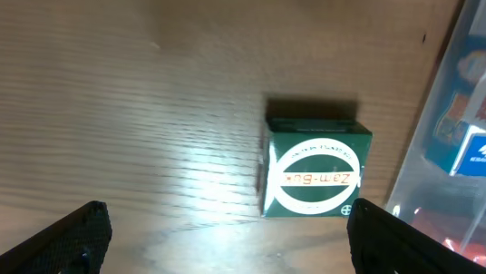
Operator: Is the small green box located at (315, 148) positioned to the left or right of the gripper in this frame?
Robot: Right.
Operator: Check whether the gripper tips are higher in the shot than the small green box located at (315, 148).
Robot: No.
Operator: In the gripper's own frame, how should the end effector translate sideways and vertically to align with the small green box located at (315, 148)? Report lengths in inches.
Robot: 2.3 inches right / 1.0 inches down.
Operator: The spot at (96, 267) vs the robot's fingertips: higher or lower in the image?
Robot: Lower.
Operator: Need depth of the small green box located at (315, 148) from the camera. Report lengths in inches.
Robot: 7.0 inches.
